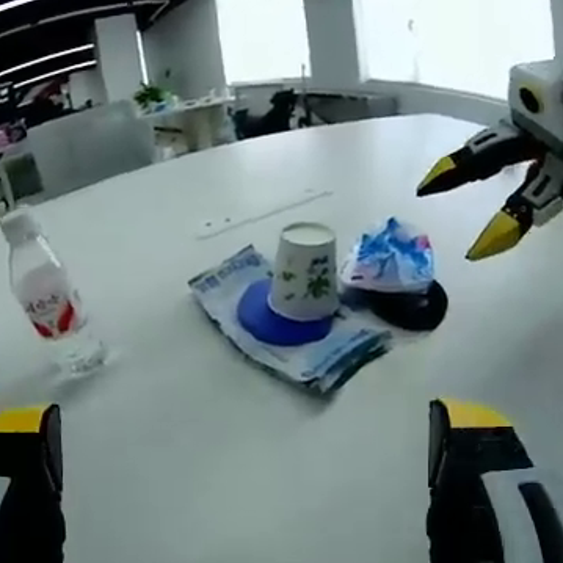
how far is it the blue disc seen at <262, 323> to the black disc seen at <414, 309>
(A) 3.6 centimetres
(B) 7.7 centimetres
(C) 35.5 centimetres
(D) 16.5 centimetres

(D) 16.5 centimetres

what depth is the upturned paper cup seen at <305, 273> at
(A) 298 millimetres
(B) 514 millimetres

(A) 298 millimetres

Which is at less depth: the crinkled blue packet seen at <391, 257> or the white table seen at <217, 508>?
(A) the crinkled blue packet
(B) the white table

(B) the white table

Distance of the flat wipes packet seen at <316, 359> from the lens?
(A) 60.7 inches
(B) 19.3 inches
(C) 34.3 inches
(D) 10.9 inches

(D) 10.9 inches

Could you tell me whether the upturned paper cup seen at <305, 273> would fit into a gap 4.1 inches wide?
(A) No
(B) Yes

(B) Yes

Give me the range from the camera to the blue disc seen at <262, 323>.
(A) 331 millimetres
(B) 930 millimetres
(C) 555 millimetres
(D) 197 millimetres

(A) 331 millimetres

